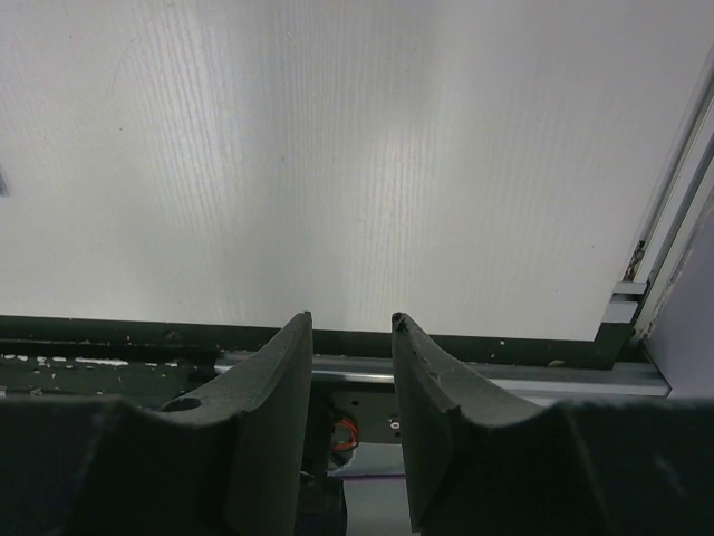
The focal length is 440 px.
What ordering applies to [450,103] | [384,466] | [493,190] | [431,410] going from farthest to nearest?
[384,466] > [493,190] > [450,103] > [431,410]

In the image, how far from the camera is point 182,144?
273mm

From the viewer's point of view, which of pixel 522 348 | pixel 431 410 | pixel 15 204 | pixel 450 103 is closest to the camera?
pixel 431 410

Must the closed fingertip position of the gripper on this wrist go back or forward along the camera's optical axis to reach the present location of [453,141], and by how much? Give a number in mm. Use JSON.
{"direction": "forward", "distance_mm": 113}

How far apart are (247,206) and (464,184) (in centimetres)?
14.4

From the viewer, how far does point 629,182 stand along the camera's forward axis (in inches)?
10.63

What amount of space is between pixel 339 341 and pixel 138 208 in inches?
7.17

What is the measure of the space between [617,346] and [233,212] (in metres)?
0.33

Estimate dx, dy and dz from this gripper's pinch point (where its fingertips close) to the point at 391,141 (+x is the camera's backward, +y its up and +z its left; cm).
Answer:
(-11.5, 9.5, -2.3)

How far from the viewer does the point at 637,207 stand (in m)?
0.28

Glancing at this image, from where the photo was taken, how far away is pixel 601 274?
30.7 centimetres

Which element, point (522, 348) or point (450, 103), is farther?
point (522, 348)

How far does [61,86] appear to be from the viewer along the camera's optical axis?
0.26 meters

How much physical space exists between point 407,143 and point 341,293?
0.12m

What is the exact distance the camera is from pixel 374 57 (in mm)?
240

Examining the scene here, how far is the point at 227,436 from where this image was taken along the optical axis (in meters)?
0.05

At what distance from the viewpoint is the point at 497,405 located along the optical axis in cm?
7.2

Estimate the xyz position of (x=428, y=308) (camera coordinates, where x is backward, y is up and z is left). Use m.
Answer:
(-0.331, -0.030, -0.055)

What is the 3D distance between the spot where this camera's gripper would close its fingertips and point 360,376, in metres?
0.23

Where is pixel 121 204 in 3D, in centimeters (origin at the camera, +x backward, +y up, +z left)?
(-29.8, 4.4, 16.2)

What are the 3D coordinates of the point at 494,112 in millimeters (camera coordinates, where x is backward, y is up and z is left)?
(-252, 91, -80)

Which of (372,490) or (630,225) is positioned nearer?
(630,225)

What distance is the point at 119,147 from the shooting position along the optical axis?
0.904 feet

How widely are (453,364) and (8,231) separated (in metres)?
0.35

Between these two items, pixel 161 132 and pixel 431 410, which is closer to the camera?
pixel 431 410

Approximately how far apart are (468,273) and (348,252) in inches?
3.41

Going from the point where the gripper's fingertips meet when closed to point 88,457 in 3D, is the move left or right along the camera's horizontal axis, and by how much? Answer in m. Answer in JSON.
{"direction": "left", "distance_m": 0.018}
